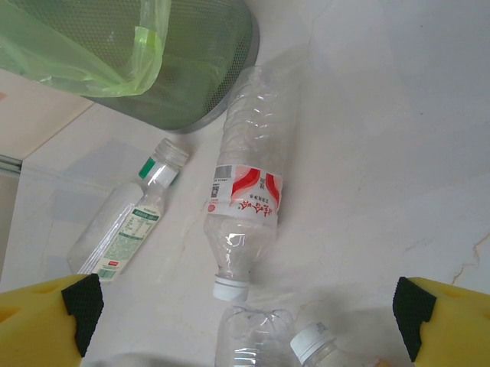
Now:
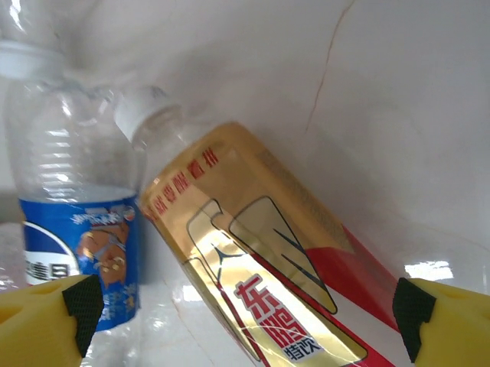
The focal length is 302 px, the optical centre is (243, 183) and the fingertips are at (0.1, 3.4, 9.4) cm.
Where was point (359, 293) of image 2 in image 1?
out of view
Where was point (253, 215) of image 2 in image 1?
out of view
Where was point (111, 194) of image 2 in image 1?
out of view
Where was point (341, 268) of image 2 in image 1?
out of view
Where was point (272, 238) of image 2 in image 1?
out of view
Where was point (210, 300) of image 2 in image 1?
out of view
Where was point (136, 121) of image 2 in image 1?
[308, 351]
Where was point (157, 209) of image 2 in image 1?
out of view
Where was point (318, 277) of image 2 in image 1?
out of view
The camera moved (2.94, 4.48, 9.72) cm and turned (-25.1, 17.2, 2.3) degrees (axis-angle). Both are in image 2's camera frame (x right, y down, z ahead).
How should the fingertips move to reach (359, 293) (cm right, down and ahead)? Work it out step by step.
In image 1: out of view, so can't triangulate
Estimated depth ~ 11.2 cm
Right of the camera = (x - centre x) * depth / focal length = (359 - 243) * 11.2 / 302 = 4.3 cm
Down from the camera = (y - centre y) * depth / focal length = (293 - 183) * 11.2 / 302 = 4.1 cm
From the fingertips = (right, down, depth) - fingertips = (4.3, 4.1, 11.2) - (0.1, 3.4, 9.4) = (4.2, 0.7, 1.8) cm
Is that point where the fingertips would close? maybe
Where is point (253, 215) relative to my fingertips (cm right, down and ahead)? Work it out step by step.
In image 1: out of view, so can't triangulate
Estimated depth ~ 11.8 cm
Right of the camera = (x - centre x) * depth / focal length = (253 - 243) * 11.8 / 302 = 0.4 cm
Down from the camera = (y - centre y) * depth / focal length = (215 - 183) * 11.8 / 302 = 1.3 cm
From the fingertips = (right, down, depth) - fingertips = (0.4, 1.3, 11.8) - (0.1, 3.4, 9.4) = (0.3, -2.1, 2.4) cm
Is that point where the fingertips would close? no
